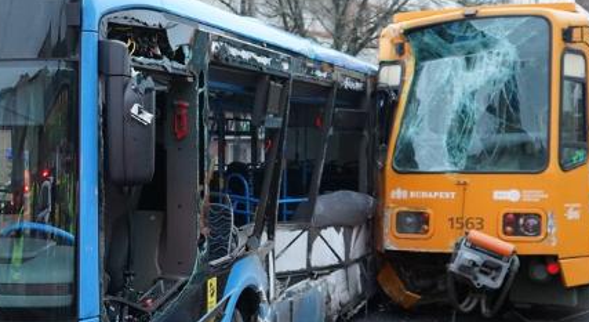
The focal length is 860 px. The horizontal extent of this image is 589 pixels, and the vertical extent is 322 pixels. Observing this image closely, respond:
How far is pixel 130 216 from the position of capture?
15.2ft

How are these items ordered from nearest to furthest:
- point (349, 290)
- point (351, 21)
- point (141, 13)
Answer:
point (141, 13)
point (349, 290)
point (351, 21)

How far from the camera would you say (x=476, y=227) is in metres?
9.00

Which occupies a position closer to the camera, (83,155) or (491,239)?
(83,155)

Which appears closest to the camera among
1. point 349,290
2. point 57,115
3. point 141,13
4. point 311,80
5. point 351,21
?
point 57,115

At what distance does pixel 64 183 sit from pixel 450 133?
6.23 m

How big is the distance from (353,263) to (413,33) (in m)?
2.63

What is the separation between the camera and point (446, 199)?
9137 mm

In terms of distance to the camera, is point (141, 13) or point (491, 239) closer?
point (141, 13)

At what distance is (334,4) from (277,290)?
2259 cm

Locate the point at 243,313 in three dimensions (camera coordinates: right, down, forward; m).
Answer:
(-0.37, 1.08, 6.08)

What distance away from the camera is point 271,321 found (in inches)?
258

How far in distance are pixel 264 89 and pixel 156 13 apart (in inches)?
72.1

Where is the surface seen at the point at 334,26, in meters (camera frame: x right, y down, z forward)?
(1.30, -4.41, 28.51)

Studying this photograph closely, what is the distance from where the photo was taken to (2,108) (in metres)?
3.62

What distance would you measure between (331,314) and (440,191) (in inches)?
70.6

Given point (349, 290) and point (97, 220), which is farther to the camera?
point (349, 290)

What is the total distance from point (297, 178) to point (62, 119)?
193 inches

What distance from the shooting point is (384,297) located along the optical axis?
1047cm

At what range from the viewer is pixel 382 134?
954cm

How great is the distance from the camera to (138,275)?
15.2 ft

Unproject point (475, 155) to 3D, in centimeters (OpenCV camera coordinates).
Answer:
(187, -6, 910)

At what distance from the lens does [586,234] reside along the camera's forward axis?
28.5 ft
